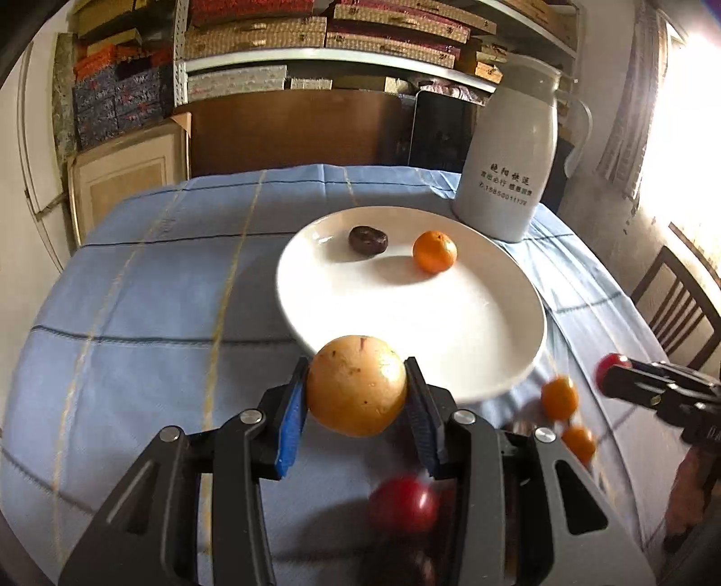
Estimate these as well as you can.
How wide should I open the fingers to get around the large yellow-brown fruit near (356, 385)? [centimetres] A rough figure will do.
Roughly 4 centimetres.

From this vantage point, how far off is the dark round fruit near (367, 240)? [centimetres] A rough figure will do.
29 centimetres or so.

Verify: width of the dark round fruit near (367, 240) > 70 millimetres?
No.

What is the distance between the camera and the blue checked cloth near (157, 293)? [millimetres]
The depth is 238 millimetres.

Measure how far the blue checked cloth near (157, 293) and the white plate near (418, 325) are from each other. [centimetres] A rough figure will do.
roughly 27 centimetres

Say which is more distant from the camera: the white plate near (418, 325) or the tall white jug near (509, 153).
The tall white jug sits farther back.

